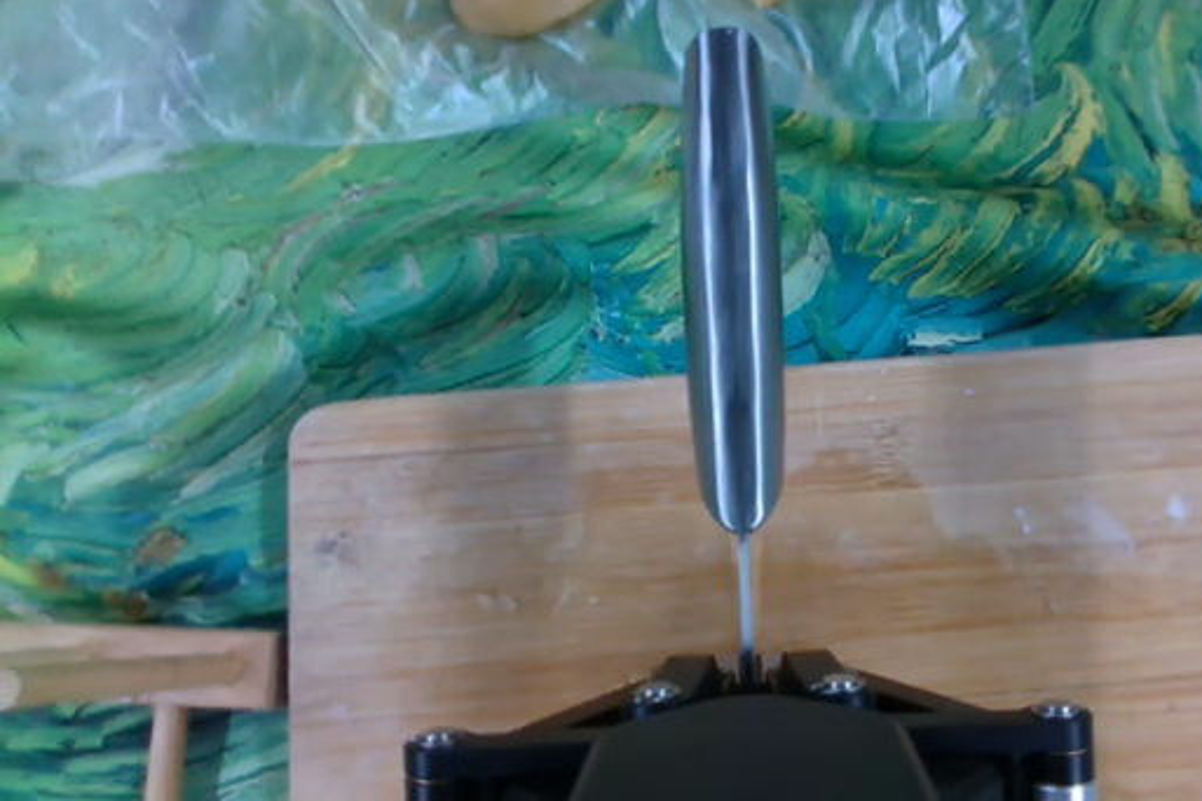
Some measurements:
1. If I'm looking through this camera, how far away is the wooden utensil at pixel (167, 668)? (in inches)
From where the picture was taken, the wooden utensil at pixel (167, 668) is about 12.6 in away.
